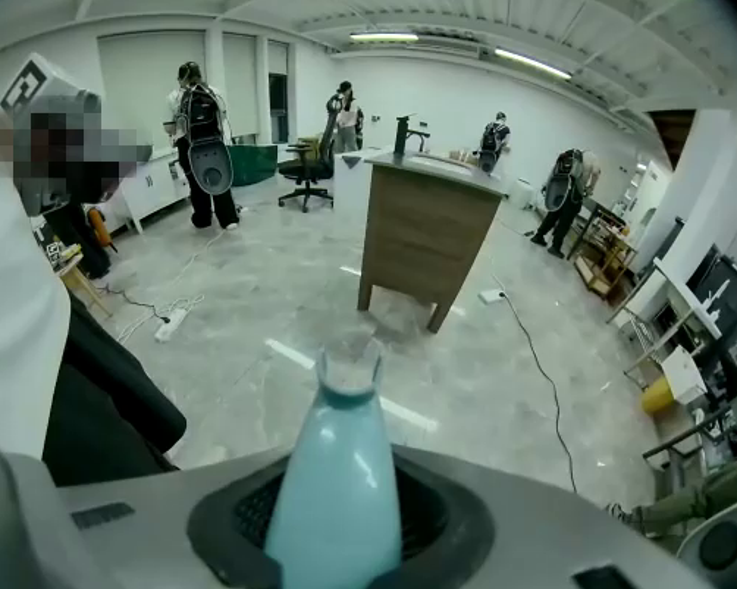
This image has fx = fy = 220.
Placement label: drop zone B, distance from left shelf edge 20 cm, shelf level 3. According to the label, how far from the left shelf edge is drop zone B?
Drop zone B is 20 cm from the left shelf edge.
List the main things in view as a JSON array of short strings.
["light blue bottle-shaped object", "wooden cabinet", "black faucet", "office chair", "people wearing backpacks", "power strip", "cables", "ceiling lights", "white cabinets"]
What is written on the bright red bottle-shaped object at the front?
That object is light blue, not red.
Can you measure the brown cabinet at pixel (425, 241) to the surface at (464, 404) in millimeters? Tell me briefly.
~705 mm
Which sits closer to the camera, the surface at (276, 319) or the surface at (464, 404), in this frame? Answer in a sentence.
The surface at (464, 404) is closer to the camera.
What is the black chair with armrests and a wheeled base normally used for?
It is normally used for sitting on, often while working at a desk.
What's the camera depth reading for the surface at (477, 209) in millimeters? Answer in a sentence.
The surface at (477, 209) sits about 732 mm away.
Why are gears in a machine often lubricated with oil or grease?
Lubrication reduces friction and wear between the moving teeth.
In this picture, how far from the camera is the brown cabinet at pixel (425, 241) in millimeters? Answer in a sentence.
I'd say 870 mm.
